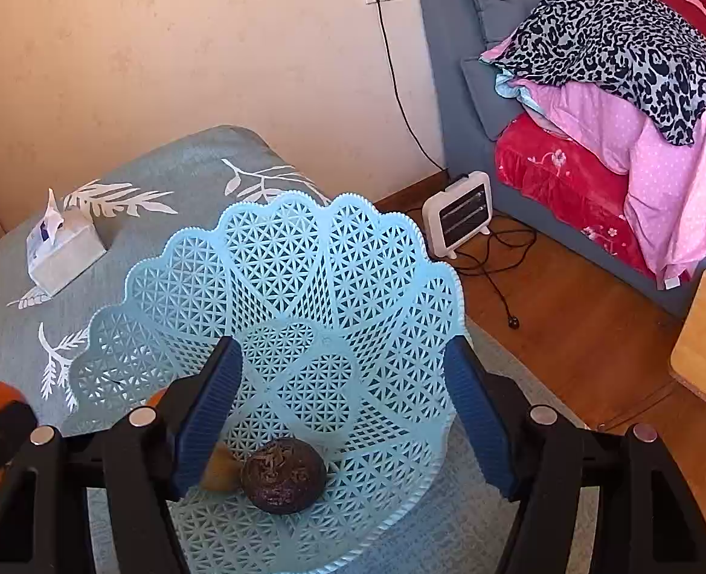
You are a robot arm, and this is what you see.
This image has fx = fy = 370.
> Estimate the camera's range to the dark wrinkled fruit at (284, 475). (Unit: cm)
about 14.0cm
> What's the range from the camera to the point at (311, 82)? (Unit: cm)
about 112.5cm
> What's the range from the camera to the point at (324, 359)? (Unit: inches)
about 8.1in
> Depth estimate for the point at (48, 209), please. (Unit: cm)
about 35.3cm
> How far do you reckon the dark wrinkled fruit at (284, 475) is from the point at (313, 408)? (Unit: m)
about 0.049m
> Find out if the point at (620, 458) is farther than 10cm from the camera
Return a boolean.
false
